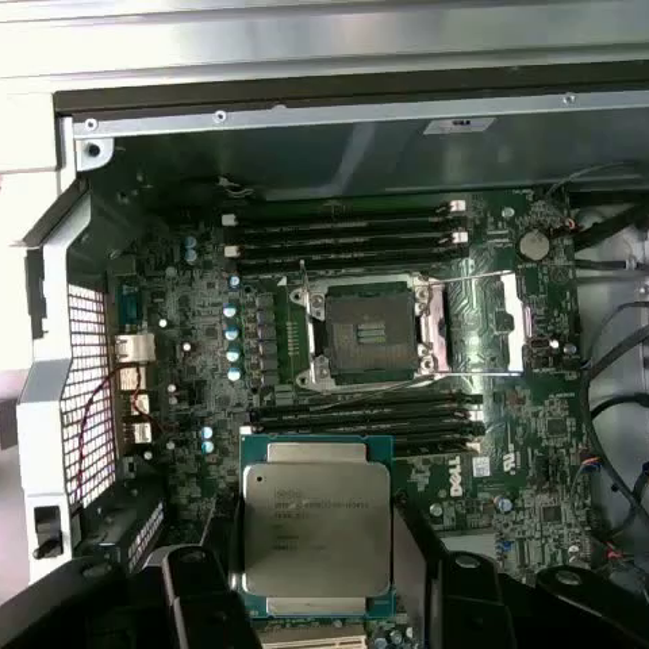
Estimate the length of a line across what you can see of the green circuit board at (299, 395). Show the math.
True span ≈ 28.5 cm
Opposite edges: (150, 402), (577, 383)
Span in the image = sqrt((577 - 150)^2 + (402 - 383)^2) = 427 px
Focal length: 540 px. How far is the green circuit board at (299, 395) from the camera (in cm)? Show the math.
Depth = focal length * true span / span in the image = 540 * 28.5 / 427 = 36.0 cm
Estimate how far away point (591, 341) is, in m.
0.372
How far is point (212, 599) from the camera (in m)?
0.089
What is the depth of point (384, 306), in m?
0.354
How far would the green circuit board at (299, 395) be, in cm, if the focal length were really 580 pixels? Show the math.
Depth = focal length * true span / span in the image = 580 * 28.5 / 427 = 38.7 cm
